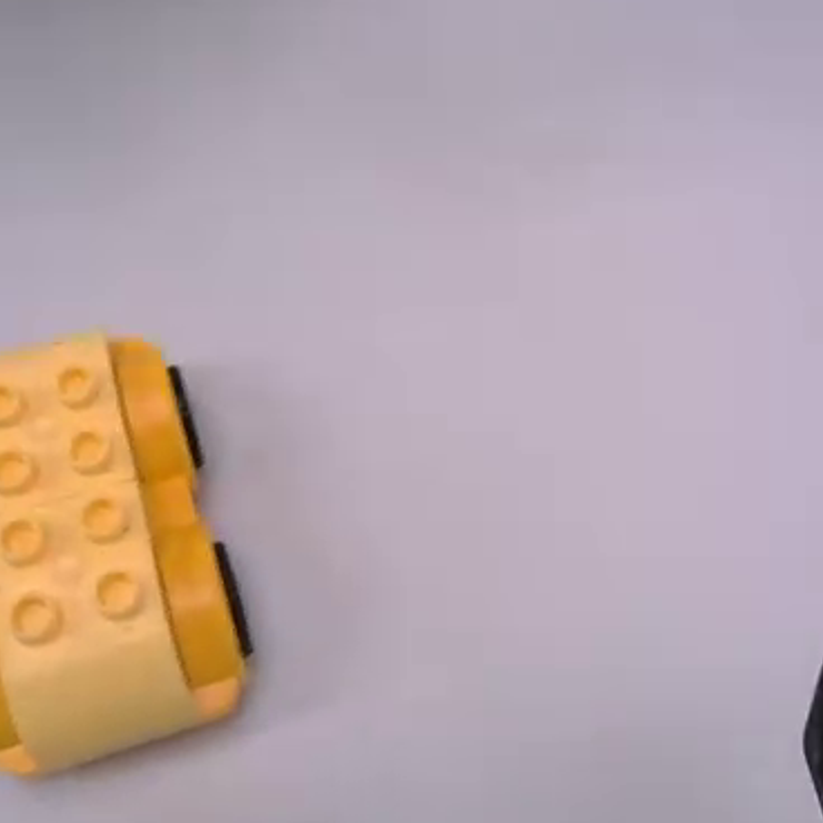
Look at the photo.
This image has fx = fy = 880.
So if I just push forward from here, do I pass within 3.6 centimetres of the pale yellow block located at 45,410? no
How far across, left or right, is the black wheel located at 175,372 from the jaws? 5.2 centimetres left
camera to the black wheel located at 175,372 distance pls 21.8 centimetres
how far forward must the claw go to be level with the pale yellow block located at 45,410 9.7 centimetres
